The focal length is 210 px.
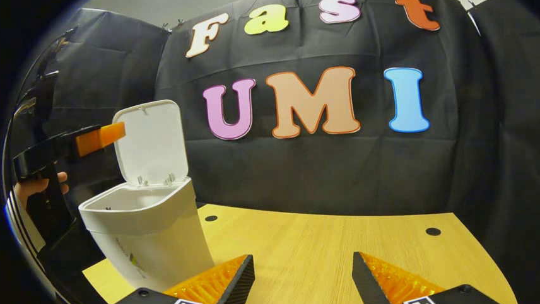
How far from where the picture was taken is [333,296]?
316mm

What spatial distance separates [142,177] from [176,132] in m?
0.16

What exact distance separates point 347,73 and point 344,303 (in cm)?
82.5

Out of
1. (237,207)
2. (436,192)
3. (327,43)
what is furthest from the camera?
(237,207)

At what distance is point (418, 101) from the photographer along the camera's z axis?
1.991 feet

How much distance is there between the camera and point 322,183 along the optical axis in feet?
2.54

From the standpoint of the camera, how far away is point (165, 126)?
1.248 ft

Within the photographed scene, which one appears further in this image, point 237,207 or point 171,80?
point 171,80

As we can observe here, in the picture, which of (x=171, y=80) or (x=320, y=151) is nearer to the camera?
(x=320, y=151)

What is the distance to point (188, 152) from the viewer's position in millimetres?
1057

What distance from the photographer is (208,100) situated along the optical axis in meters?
0.99

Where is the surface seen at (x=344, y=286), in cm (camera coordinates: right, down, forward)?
(15.5, 32.8, 34.0)

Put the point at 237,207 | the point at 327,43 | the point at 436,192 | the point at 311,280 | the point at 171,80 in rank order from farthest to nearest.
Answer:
the point at 171,80, the point at 237,207, the point at 327,43, the point at 436,192, the point at 311,280

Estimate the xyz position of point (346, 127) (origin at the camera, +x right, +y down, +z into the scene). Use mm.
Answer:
(275, -112, 726)

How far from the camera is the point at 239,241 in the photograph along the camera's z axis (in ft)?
1.95

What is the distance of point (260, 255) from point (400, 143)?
2.086 ft

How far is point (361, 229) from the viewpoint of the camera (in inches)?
23.18

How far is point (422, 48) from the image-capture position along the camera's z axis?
1.910 feet

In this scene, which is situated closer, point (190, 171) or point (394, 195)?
point (394, 195)

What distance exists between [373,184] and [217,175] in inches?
27.54

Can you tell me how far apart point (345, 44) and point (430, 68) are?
0.36 m

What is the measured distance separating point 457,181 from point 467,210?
0.16 m

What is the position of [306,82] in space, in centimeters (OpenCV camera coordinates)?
(13.4, -31.6, 78.0)
